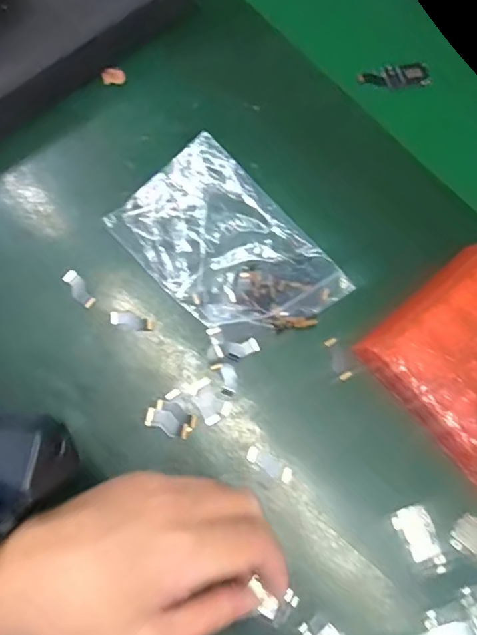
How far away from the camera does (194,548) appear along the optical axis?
0.207m

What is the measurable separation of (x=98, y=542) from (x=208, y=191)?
0.232 m

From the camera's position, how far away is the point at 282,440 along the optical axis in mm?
304

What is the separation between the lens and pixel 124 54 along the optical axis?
381 millimetres

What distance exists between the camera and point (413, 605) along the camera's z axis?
10.93 inches

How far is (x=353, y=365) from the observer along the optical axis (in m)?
0.316

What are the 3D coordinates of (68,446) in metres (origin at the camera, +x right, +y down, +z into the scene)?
(-0.076, 0.058, 0.220)

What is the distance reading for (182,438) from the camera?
11.78 inches

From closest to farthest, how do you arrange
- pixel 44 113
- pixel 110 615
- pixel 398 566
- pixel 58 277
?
pixel 110 615 < pixel 398 566 < pixel 58 277 < pixel 44 113

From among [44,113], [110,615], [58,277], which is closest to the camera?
[110,615]

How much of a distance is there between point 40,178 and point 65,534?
24.5cm

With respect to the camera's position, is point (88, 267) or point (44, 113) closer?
point (88, 267)

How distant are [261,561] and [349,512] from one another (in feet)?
0.300

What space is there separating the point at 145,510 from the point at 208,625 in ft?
0.198

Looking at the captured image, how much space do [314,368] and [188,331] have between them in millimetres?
85

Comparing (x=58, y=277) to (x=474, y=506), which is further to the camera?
(x=58, y=277)

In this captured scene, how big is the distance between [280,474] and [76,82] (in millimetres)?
316

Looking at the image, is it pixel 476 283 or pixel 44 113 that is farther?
pixel 44 113

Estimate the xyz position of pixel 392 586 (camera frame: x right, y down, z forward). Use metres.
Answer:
(0.088, 0.154, 0.282)

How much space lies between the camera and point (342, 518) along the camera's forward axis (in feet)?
0.955

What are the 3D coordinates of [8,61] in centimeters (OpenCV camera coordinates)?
(-16.0, -17.8, 34.1)

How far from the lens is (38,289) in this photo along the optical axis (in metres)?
0.322

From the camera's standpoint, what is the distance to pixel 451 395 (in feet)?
0.936
